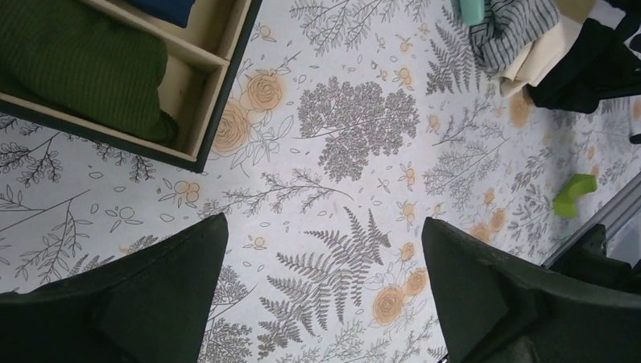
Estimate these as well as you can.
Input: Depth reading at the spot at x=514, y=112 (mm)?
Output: Approx. 419 millimetres
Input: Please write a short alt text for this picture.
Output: Black gripper fingers above a floral-patterned surface, with a compartment box of fabric and a pile of folded cloth near the top corners.
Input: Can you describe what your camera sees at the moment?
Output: I'm looking down at a surface covered with a botanical print of grey ferns, leafy sprigs and orange-tan flowers. A dark-edged box with compartments holds dark green and blue fabric at the top left, and more folded fabric lies at the top right. My two black gripper fingers reach in from the lower left and lower right.
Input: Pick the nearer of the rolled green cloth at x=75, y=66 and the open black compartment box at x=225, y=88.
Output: The rolled green cloth
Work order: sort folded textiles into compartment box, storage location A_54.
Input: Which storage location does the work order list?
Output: Location A_54.
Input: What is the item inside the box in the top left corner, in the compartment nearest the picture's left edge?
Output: It is a folded or rolled piece of dark green ribbed fabric, possibly a knitted garment.
